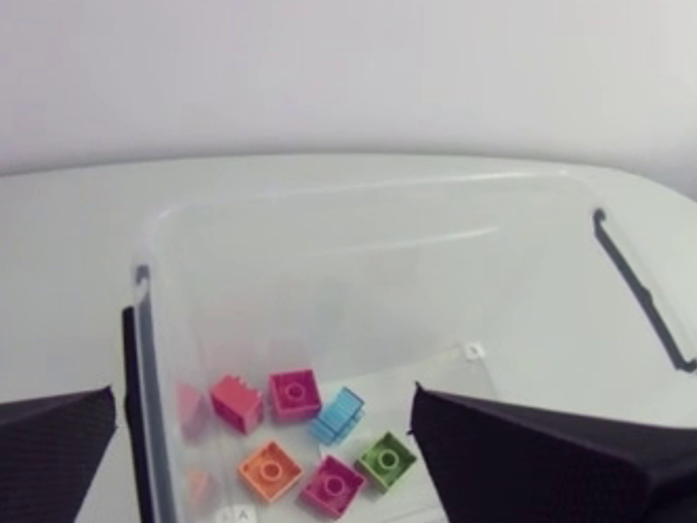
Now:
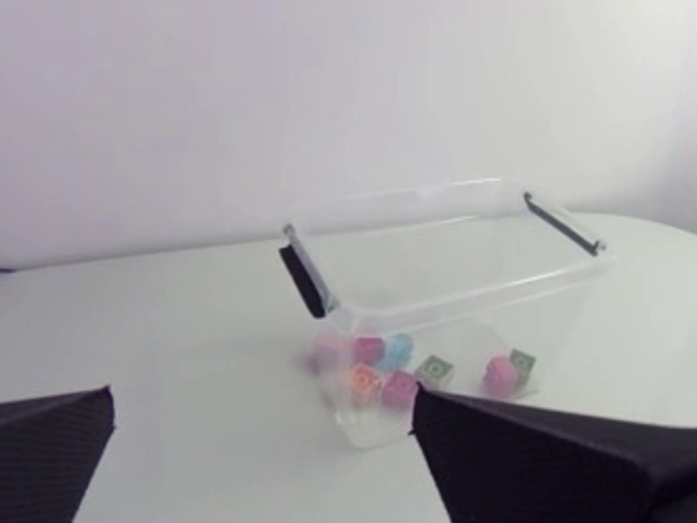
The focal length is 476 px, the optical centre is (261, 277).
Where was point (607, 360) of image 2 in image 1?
hidden
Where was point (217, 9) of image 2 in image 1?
out of view
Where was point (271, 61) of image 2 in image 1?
out of view
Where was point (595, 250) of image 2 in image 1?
[674, 367]
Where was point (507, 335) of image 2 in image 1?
hidden
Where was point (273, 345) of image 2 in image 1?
hidden
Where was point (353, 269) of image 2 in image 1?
[275, 304]
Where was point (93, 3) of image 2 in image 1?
out of view
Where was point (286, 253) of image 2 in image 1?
[126, 332]
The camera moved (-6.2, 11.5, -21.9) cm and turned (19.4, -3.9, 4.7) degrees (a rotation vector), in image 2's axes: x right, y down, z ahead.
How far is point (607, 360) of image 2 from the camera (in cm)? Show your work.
In image 1: hidden, so can't triangulate
Depth by eye: about 47.0 cm
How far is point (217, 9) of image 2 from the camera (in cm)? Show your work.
In image 1: out of view, so can't triangulate
Depth by eye: about 56.8 cm
